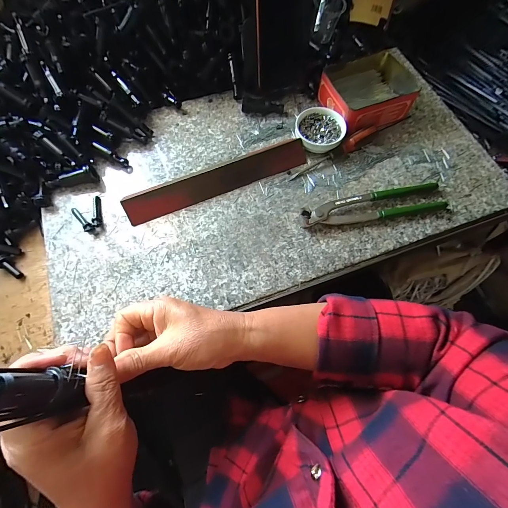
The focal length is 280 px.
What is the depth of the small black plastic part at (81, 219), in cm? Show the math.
Opposite edges: (71, 209), (94, 232)
Actual size ~ 4.3 cm
Apparent size = sqrt((94 - 71)**2 + (232 - 209)**2) = 33 px
Distance from the camera = focal length * actual size / apparent size = 280 * 4.3 / 33 = 36.5 cm
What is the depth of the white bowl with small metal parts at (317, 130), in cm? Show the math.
Opposite edges: (294, 130), (346, 130)
Actual size ~ 7.7 cm
Apparent size = 346 - 294 = 52 px
Distance from the camera = focal length * actual size / apparent size = 280 * 7.7 / 52 = 41.5 cm
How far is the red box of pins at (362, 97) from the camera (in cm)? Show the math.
Opposite edges: (321, 106), (416, 79)
Actual size ~ 15.2 cm
Apparent size = sqrt((416 - 321)**2 + (106 - 79)**2) = 99 px
Distance from the camera = focal length * actual size / apparent size = 280 * 15.2 / 99 = 43.0 cm
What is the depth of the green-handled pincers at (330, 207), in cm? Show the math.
Opposite edges: (304, 225), (448, 203)
Actual size ~ 19.6 cm
Apparent size = sqrt((448 - 304)**2 + (225 - 203)**2) = 146 px
Distance from the camera = focal length * actual size / apparent size = 280 * 19.6 / 146 = 37.6 cm
